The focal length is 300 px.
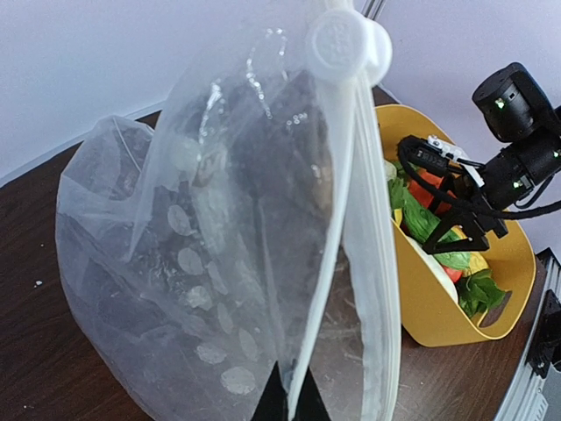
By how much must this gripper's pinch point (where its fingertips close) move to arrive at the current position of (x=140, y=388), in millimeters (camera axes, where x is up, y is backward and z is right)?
(-103, -127, -138)

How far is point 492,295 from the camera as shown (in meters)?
0.311

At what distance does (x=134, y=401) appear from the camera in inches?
8.89

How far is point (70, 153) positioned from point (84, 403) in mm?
332

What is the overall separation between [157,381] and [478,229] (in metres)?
0.347

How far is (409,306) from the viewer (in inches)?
11.83

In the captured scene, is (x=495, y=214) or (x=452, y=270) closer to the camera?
(x=495, y=214)

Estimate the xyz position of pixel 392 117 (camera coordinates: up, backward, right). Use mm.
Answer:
(149, -396, 152)

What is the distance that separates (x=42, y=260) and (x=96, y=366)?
143mm

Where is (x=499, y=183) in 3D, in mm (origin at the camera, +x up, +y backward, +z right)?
(38, -255, 222)

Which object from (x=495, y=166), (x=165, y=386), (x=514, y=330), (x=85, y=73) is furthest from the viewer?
(x=514, y=330)

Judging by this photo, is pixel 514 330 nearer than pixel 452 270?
No

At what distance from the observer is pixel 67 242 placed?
259 mm

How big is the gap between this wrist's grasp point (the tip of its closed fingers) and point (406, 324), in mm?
281

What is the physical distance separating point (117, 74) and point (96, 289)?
306 mm

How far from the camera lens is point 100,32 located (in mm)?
279

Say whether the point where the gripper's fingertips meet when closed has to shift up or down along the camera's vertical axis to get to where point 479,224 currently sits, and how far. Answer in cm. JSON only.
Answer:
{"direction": "up", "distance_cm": 4.7}

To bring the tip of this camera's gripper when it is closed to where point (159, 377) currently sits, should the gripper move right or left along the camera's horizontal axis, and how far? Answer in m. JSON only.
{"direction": "left", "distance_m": 0.114}

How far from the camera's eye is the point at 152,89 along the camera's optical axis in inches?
16.22

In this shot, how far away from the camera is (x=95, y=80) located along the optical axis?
1.067ft

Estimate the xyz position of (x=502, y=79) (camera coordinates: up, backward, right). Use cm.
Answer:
(13.4, -21.0, 20.6)

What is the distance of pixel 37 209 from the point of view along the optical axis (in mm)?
289

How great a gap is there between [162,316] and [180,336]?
0.94 inches

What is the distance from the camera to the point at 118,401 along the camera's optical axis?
0.727ft

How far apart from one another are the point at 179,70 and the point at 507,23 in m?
0.628

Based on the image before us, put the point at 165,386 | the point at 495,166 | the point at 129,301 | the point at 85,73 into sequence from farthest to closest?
1. the point at 85,73
2. the point at 495,166
3. the point at 129,301
4. the point at 165,386

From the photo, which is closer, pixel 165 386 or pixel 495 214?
pixel 165 386
